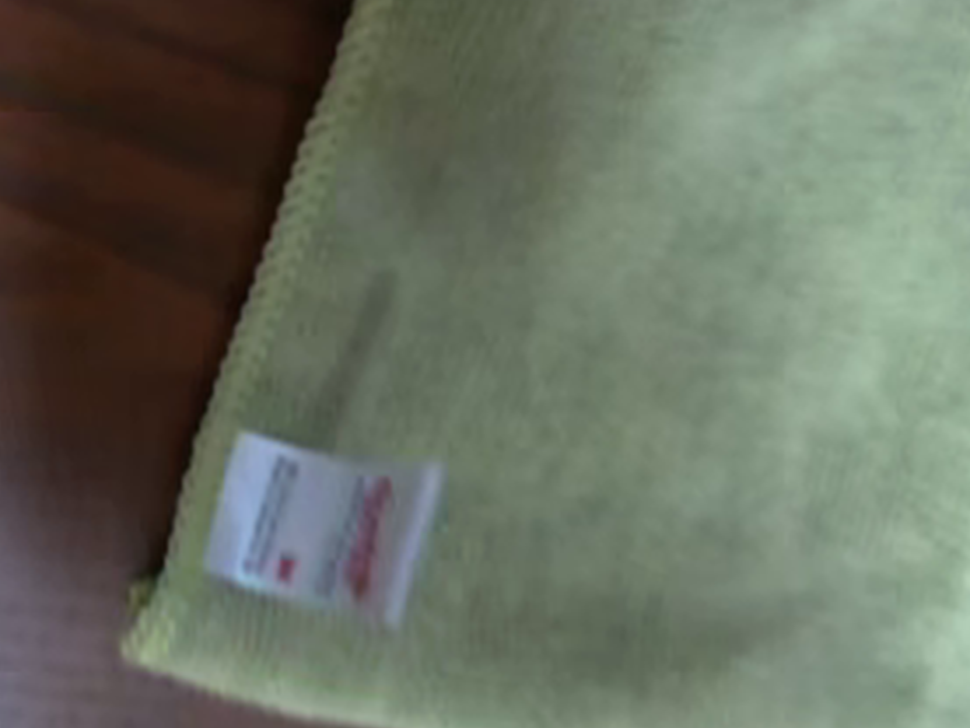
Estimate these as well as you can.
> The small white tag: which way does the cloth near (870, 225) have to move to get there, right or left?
left
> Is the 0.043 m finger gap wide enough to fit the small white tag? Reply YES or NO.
YES.
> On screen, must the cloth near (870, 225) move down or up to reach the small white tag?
down
